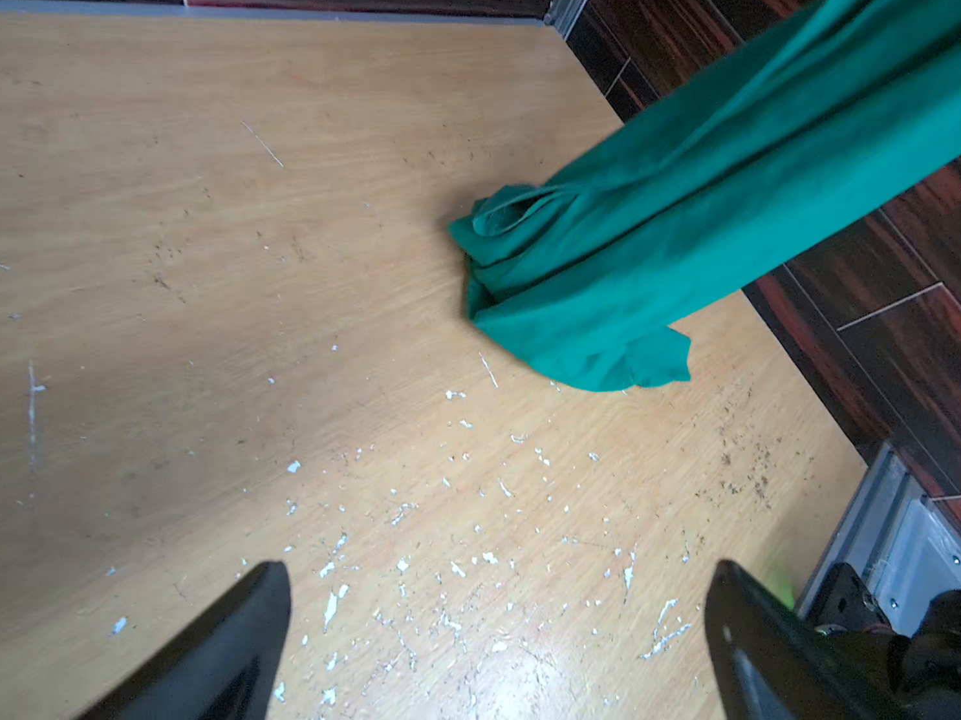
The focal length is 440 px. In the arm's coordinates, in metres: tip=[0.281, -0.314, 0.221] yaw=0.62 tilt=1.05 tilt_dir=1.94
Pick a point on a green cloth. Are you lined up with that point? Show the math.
Green cloth: at (729, 153)
Going straight down, the gripper lands at: (333, 597)
Gap right in the picture ≈ 0.142 m
Gap up in the picture ≈ 0.189 m
Picture right, in the arm's axes = (cos(yaw), sin(yaw)) = (cos(0.62), sin(0.62)) = (0.814, 0.581)
Picture up, in the arm's axes = (-sin(yaw), cos(yaw)) = (-0.581, 0.814)
Move = gap right × picture right + gap up × picture up = 0.142 × (0.814, 0.581) + 0.189 × (-0.581, 0.814) = (0.006, 0.236) m
Target = tip + move = (0.281, -0.314) + (0.006, 0.236) = (0.287, -0.078) m
Distance to move = √(0.006² + 0.236²) = 0.236 m
Lined up (within 0.02 m)? 0.236 ≥ 0.02, so no
